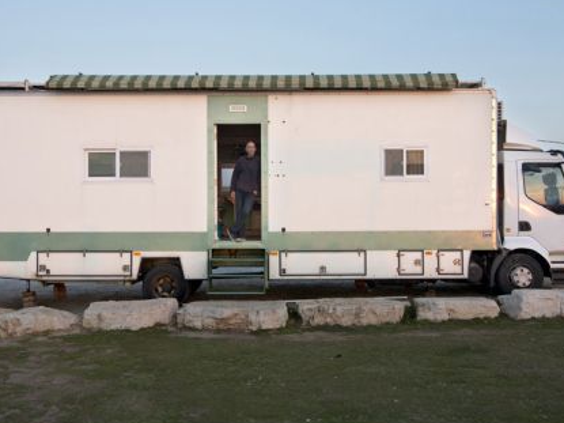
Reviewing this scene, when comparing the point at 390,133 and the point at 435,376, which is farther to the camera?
the point at 390,133

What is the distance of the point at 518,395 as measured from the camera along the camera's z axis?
5310mm

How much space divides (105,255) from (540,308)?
6534 mm

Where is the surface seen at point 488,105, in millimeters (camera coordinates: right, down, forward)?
(3339, -1714, 10058)

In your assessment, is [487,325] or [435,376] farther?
[487,325]

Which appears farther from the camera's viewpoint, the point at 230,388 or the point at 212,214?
the point at 212,214

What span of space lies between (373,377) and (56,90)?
22.9 feet

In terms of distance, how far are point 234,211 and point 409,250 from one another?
136 inches

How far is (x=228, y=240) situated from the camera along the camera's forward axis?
10.3 metres

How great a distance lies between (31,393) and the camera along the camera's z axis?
18.1 feet

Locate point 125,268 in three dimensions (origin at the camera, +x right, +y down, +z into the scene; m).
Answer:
(-2.51, 0.91, 9.87)

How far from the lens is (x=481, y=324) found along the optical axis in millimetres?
8320

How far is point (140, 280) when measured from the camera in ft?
33.2

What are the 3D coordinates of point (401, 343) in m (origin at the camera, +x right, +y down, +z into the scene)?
(1.41, 1.55, 7.29)

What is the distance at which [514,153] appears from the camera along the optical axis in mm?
10658

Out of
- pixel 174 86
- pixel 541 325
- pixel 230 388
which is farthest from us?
pixel 174 86

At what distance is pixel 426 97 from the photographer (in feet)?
33.0

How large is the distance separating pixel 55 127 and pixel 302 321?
5.09m

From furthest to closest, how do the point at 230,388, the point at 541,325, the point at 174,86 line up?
the point at 174,86 → the point at 541,325 → the point at 230,388

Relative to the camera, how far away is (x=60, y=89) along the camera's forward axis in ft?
32.2

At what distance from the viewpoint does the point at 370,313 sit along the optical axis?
27.3ft

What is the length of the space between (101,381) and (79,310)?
4945 mm

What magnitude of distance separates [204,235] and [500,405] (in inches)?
230
